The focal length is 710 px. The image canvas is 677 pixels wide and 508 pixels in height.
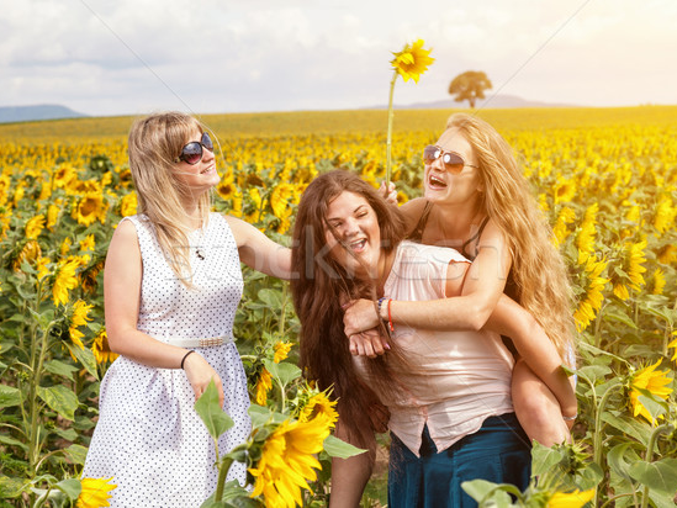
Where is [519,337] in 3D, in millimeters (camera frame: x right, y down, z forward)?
(574, 264, 2261)

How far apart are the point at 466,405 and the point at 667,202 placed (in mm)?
3719

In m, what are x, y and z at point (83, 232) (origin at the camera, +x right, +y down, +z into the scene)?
(-1.89, -0.16, 5.28)

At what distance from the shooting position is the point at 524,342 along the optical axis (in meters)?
2.24

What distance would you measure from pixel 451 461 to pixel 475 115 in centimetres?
131

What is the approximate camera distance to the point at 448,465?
230 cm

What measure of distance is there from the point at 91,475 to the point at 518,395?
54.1 inches

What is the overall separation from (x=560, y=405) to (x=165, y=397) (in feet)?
4.11

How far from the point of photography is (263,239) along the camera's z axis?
8.91 ft

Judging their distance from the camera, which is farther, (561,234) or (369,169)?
(369,169)

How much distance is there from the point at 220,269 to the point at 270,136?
84.6ft

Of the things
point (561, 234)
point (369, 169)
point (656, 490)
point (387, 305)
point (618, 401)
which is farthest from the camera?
point (369, 169)

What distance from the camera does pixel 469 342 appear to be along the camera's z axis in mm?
2356

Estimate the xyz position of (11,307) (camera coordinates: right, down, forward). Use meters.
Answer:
(-1.98, 0.33, 4.31)

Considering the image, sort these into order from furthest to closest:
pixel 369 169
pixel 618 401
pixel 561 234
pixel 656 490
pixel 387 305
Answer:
pixel 369 169, pixel 561 234, pixel 618 401, pixel 387 305, pixel 656 490

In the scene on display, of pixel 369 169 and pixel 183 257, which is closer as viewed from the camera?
pixel 183 257

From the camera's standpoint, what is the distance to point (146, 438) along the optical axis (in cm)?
223

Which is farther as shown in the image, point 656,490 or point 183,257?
point 183,257

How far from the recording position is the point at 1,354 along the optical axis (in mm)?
3800

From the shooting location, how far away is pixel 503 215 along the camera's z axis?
2496 mm

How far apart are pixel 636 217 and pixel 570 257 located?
1.95 metres

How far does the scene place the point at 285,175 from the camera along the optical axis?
6974 mm

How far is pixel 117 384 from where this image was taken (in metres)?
2.29
